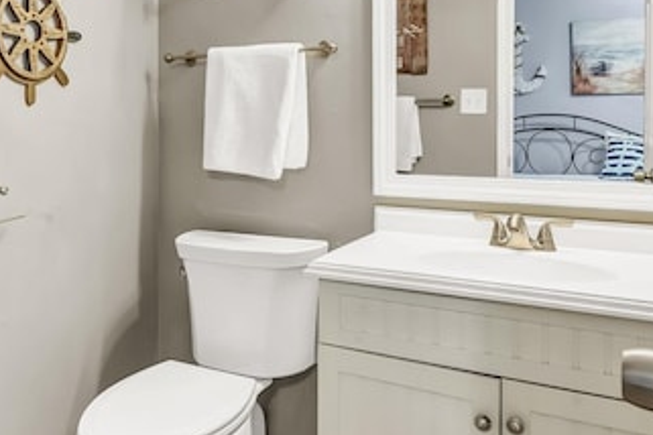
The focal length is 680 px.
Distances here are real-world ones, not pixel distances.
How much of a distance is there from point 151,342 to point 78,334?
0.39 m

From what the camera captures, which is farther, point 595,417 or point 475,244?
point 475,244

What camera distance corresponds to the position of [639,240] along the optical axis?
183cm

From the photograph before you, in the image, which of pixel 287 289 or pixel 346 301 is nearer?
pixel 346 301

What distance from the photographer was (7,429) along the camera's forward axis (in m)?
1.80

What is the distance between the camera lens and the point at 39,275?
1862 mm

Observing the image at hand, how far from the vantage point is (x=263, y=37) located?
2.12 metres

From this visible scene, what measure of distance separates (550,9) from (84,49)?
1.31 metres

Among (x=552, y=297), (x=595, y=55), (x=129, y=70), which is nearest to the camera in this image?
(x=552, y=297)

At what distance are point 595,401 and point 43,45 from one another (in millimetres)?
1557

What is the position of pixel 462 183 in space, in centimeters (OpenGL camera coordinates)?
(37, 10, -200)

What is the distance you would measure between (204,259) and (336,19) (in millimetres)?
823

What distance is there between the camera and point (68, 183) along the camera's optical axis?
1936 millimetres

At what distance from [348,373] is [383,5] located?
3.40 feet

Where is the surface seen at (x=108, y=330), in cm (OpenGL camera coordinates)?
(-71, -37, -217)

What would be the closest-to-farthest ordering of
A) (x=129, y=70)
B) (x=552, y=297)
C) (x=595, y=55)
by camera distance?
(x=552, y=297)
(x=595, y=55)
(x=129, y=70)

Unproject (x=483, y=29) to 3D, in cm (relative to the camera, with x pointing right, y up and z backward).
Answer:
(42, 52, -193)

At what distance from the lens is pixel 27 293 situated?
183 cm

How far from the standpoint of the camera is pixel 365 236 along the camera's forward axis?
206cm

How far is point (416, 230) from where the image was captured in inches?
79.9

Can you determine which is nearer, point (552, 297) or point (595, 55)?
point (552, 297)

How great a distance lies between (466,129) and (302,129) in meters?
0.47

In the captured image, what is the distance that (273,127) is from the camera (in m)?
2.03
